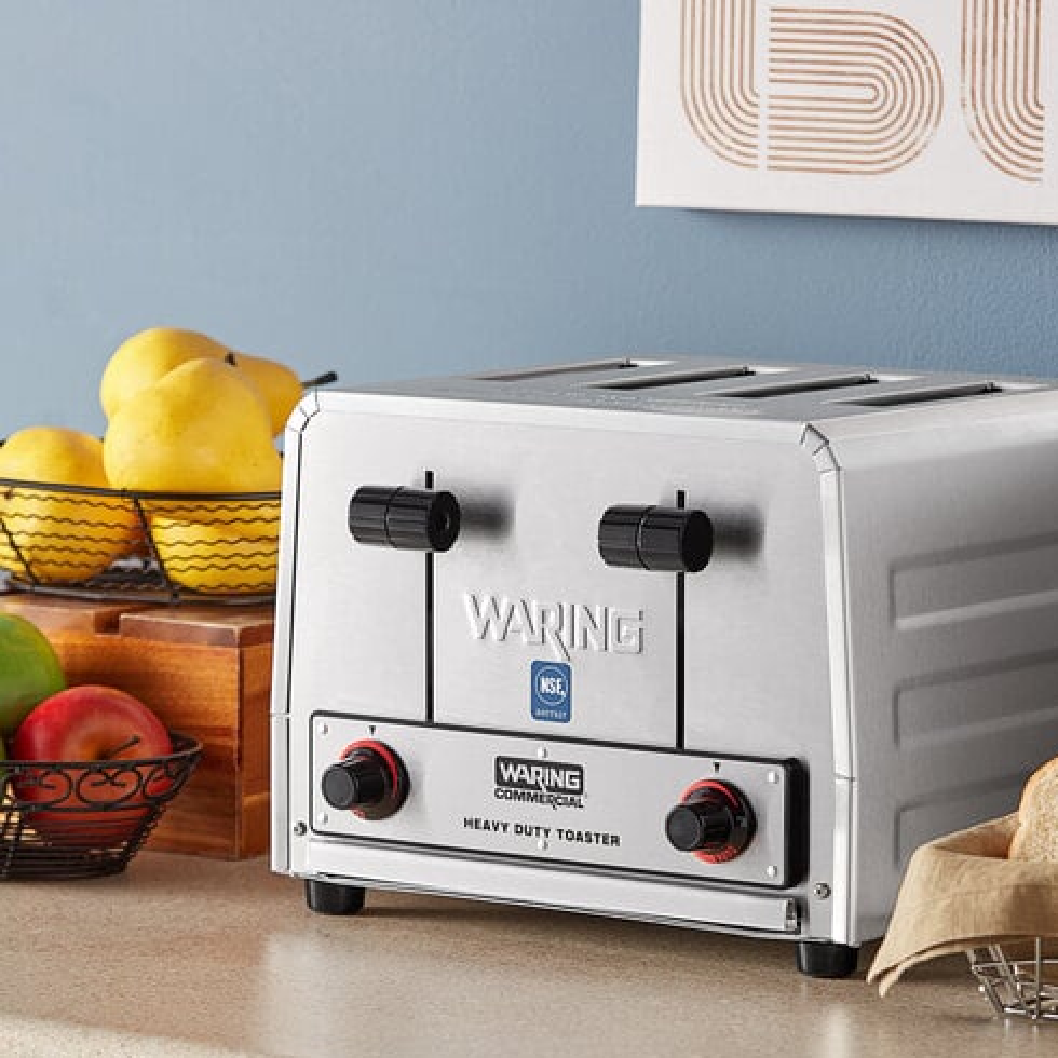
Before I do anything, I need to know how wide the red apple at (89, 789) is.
0.07 m
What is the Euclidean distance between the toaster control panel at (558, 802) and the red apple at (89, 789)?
0.24 m
